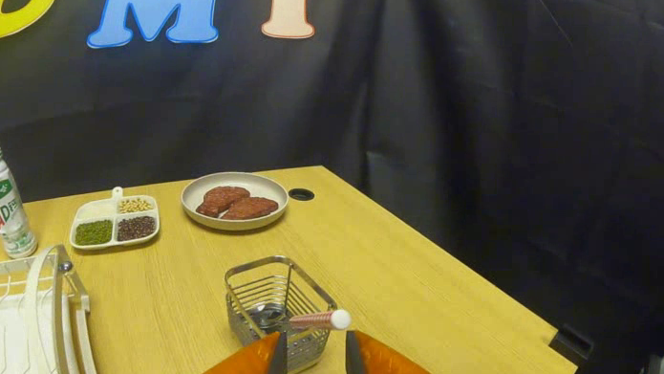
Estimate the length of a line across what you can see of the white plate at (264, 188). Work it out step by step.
Real span ~ 20.6 cm
Edges: (182, 201), (288, 201)
Apparent span = 288 - 182 = 106 px
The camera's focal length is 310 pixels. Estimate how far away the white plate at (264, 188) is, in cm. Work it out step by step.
Distance from the camera = focal length * real span / apparent span = 310 * 20.6 / 106 = 60.2 cm
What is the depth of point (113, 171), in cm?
67.4
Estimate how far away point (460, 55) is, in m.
0.728
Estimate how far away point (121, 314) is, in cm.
30.3
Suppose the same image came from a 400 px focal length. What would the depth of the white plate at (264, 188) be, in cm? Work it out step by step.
Distance from the camera = focal length * real span / apparent span = 400 * 20.6 / 106 = 77.7 cm
